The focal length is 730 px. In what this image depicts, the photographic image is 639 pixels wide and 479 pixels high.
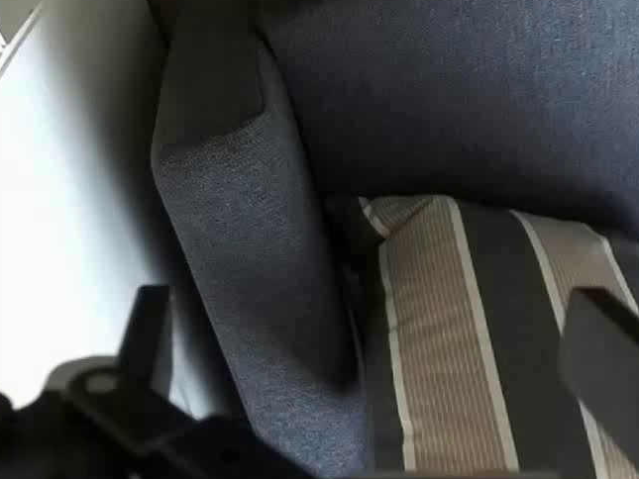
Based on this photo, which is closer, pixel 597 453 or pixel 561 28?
pixel 597 453

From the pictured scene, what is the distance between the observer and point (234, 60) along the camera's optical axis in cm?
69.1

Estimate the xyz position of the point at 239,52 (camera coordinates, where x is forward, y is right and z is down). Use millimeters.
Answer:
(702, -79, -182)

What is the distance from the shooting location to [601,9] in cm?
72.0

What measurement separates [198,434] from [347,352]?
0.684 meters

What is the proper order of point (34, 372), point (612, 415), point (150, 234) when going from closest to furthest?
1. point (612, 415)
2. point (34, 372)
3. point (150, 234)

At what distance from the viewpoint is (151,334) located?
130 mm

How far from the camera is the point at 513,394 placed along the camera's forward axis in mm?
643

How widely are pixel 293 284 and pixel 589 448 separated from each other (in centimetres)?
27.8

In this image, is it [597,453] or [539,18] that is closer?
[597,453]

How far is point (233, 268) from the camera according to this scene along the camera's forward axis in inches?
26.58

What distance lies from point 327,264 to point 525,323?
0.187 m

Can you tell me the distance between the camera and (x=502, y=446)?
24.31 inches

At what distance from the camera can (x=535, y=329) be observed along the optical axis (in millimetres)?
683

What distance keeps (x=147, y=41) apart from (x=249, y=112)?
421 millimetres

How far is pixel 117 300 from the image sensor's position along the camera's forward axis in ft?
2.163

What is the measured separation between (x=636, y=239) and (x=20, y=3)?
0.698m

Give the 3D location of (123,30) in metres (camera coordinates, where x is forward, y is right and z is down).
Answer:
(0.856, -0.238, -0.254)

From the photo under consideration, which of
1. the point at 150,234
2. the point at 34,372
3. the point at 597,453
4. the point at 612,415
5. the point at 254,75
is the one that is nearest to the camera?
the point at 612,415

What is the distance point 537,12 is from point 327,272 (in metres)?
0.317

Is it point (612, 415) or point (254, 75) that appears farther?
point (254, 75)

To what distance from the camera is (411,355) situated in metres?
0.709

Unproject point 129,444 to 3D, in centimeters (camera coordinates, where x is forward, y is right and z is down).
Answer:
(9.6, -2.6, 2.8)
